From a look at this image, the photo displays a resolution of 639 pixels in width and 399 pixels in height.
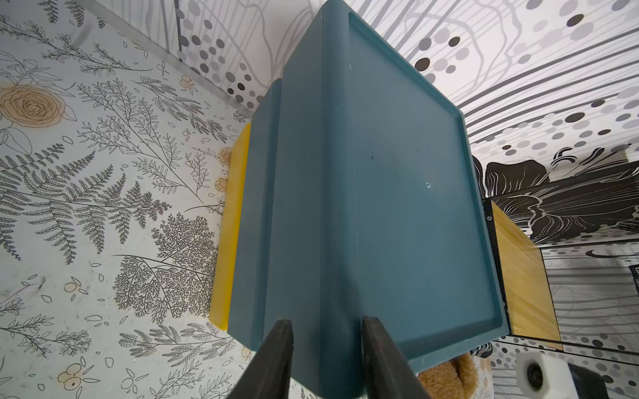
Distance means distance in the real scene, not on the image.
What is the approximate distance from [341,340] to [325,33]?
0.16 m

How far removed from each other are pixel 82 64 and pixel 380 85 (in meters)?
0.31

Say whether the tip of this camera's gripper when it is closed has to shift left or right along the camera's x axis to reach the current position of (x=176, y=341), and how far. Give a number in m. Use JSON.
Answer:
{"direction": "left", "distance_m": 0.152}

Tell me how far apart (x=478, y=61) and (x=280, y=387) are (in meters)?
0.36

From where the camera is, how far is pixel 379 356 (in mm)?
66

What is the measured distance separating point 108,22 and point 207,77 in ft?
0.35

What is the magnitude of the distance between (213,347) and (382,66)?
31.1cm

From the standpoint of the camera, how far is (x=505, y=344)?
27.06 inches

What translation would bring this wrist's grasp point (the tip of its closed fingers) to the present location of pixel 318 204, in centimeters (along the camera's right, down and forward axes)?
(-0.2, -4.8, 1.2)

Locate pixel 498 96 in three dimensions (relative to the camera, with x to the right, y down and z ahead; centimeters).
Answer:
(23.8, -13.2, 30.2)

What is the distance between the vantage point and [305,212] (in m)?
0.12

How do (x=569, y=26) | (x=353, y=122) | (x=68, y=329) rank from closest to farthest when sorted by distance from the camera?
1. (x=353, y=122)
2. (x=68, y=329)
3. (x=569, y=26)

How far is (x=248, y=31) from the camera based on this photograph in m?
0.27

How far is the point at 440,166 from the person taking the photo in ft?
0.63

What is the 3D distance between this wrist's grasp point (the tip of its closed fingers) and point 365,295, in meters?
0.03

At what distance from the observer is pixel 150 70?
27.5 cm

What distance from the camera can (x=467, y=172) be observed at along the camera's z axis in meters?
0.22

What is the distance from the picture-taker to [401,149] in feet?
0.53

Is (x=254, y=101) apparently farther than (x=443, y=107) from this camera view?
Yes

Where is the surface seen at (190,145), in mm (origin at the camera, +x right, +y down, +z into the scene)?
(-167, -65, 283)

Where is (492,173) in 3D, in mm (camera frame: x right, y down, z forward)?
(314, -48, 415)

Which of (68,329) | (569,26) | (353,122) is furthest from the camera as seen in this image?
(569,26)

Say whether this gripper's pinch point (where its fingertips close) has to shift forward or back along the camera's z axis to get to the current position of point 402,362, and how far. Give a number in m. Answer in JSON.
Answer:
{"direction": "back", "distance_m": 0.033}

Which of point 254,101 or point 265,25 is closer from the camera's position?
point 265,25

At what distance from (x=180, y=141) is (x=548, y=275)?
3.279ft

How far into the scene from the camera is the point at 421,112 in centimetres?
19.4

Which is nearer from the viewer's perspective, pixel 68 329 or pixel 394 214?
pixel 394 214
